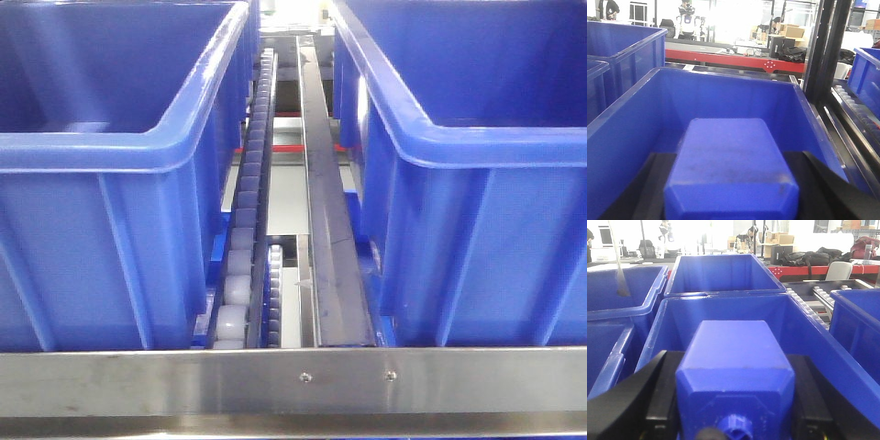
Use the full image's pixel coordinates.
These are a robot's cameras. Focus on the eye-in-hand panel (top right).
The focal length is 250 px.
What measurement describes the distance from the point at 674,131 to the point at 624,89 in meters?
0.20

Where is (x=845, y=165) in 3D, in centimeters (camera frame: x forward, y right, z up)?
(64.8, 28.8, -14.3)

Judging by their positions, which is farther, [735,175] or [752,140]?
[752,140]

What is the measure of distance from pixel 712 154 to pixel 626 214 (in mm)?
32

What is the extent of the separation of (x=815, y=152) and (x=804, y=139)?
0.213 feet

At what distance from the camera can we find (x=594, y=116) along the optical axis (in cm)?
58.2

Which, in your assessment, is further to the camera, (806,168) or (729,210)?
(806,168)

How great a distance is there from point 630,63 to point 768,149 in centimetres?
73.3

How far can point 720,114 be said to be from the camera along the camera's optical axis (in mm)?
647

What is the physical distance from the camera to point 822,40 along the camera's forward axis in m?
0.88

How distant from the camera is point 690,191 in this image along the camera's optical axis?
0.07 metres

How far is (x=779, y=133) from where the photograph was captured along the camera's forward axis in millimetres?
663

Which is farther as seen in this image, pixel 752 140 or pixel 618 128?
pixel 618 128

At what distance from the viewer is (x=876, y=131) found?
77.0 cm

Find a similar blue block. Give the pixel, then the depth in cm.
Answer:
[729, 140], 9.9 cm

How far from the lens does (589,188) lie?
0.35 m

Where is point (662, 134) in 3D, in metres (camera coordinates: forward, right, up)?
(0.638, -0.184, -0.065)

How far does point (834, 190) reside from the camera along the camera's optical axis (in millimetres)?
82
